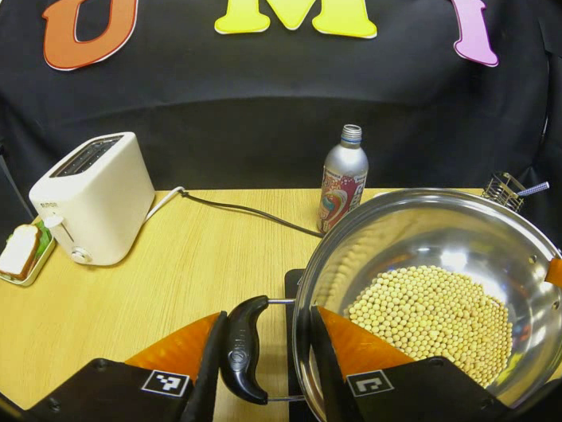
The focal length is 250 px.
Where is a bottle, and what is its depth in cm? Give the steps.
Pixel: (346, 164)
Endpoints: (323, 177), (365, 181)
Span in the image = √((365 − 323)² + (181 − 177)²) = 42 px
Physical span ≈ 5.5 cm
Distance = focal length × physical span / span in the image = 250 × 5.5 / 42 = 32.7 cm
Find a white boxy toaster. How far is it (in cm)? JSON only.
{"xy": [91, 196], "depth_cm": 26.5}
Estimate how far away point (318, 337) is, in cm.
10.7
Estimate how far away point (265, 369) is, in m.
0.207
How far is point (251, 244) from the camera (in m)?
0.374
